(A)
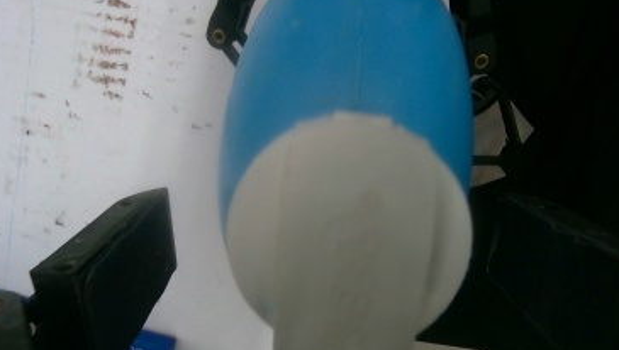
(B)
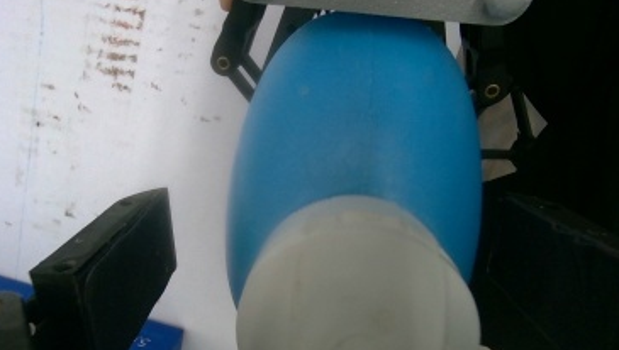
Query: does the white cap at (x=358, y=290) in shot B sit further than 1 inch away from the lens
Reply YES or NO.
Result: YES.
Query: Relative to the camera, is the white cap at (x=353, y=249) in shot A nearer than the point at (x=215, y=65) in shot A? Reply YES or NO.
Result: YES.
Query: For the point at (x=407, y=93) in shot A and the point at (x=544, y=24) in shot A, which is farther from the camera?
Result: The point at (x=544, y=24) in shot A, by depth.
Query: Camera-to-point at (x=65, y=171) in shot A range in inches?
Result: I'd say 11.5 inches.
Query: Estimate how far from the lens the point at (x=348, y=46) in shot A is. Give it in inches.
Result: I'd estimate 3.6 inches.
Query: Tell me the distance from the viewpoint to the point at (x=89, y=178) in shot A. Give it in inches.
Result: The camera is 11.5 inches from the point at (x=89, y=178) in shot A.
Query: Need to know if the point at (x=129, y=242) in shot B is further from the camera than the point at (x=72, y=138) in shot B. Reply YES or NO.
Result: NO.
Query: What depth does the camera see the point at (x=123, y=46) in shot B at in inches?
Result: 10.9 inches from the camera.
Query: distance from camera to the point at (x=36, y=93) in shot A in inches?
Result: Maybe 11.1 inches.
